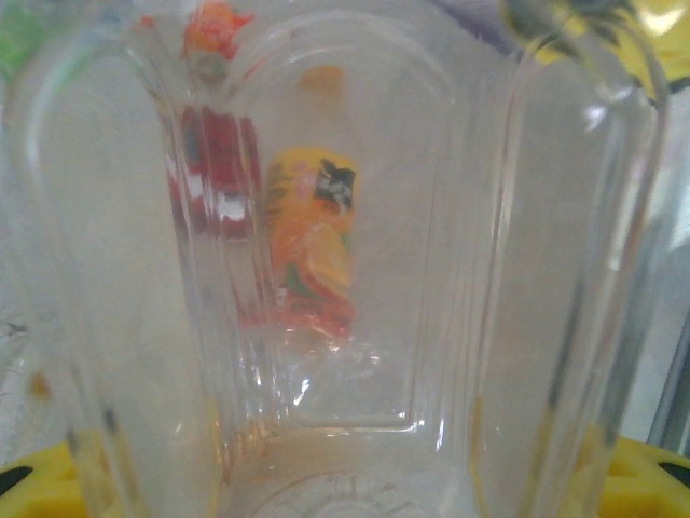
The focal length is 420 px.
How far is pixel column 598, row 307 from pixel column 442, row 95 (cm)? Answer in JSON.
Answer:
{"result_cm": 31.1}
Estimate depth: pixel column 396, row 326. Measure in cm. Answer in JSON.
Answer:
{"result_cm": 41.1}
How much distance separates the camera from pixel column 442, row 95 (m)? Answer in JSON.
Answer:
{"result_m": 0.423}
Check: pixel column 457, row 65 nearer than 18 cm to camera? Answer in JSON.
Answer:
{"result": false}
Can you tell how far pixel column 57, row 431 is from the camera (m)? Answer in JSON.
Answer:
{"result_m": 0.228}
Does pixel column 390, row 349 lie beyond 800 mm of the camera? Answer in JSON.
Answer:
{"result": false}
